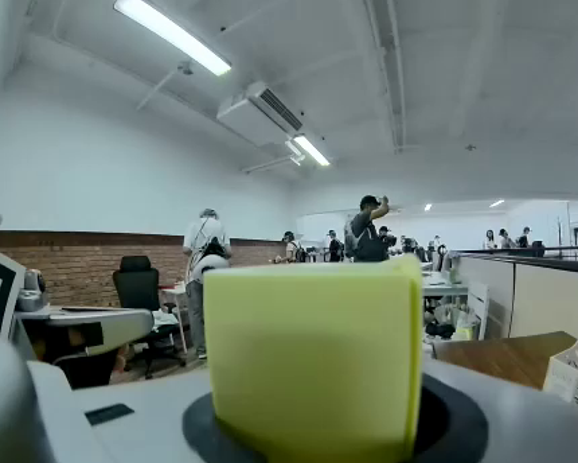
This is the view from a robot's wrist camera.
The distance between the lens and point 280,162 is 366.0 centimetres.
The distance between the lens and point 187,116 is 288.0 centimetres.
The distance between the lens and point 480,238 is 394.2 centimetres.
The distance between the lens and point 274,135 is 283.4 centimetres.
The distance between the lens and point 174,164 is 295.5 centimetres.
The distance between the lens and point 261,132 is 276.4 centimetres.
